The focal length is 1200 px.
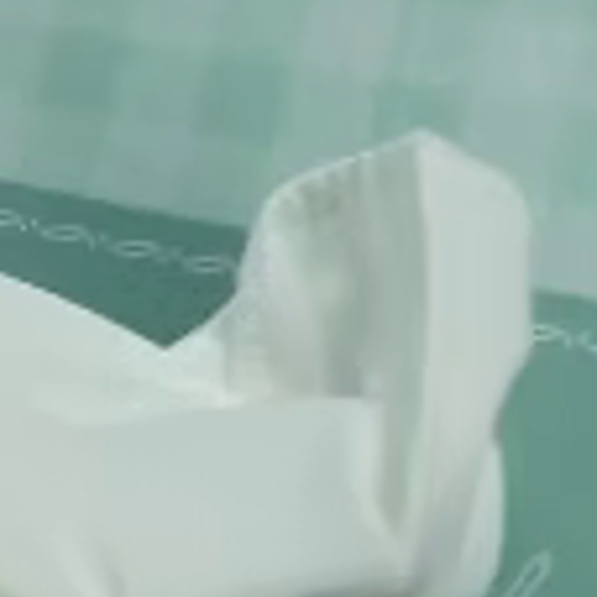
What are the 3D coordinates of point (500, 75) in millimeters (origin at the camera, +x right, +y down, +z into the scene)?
(84, -94, 540)

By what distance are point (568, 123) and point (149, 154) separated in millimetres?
179

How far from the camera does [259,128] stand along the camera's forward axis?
1.799 ft

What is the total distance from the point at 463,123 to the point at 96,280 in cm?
17.2

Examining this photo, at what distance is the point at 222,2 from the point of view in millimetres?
563

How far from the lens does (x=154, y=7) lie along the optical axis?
22.30 inches

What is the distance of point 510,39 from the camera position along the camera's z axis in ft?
1.78

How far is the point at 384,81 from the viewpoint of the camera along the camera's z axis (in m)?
0.55

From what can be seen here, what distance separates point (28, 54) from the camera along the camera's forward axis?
569 mm

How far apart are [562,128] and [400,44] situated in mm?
79

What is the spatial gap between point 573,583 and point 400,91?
21.9 centimetres

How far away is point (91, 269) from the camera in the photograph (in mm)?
542

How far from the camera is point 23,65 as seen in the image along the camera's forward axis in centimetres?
56.8

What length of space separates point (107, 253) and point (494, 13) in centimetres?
19.6

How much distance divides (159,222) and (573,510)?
0.699 feet

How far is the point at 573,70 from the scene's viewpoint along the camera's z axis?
536mm

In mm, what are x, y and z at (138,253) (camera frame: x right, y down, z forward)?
(-72, -20, 541)

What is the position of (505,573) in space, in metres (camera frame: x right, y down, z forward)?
(0.082, 0.110, 0.491)
